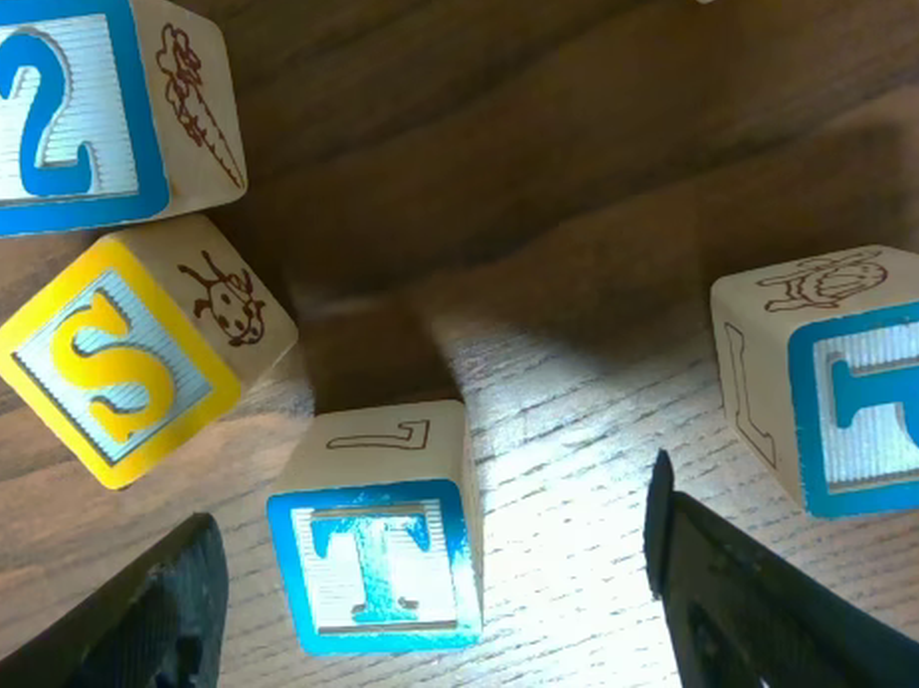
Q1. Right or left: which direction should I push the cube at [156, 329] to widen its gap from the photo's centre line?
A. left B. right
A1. A

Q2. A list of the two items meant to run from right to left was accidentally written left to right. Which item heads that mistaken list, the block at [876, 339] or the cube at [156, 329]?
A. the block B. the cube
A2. B

